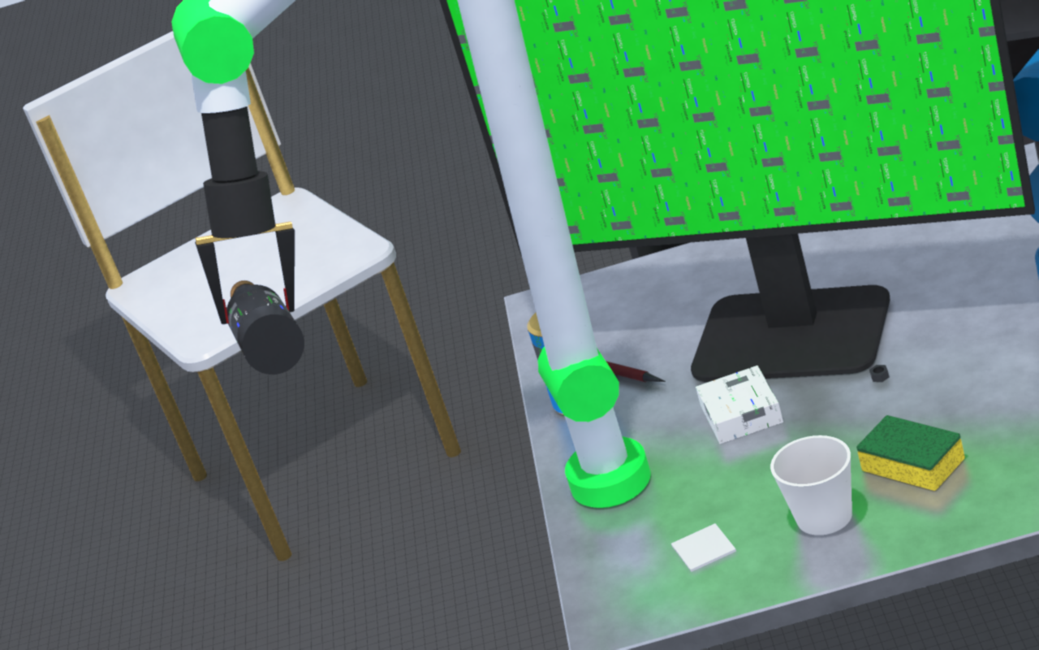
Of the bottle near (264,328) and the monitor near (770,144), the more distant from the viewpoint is the monitor.
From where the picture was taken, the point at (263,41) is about 6.00 metres away.
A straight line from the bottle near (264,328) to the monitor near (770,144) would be 0.65 metres long.
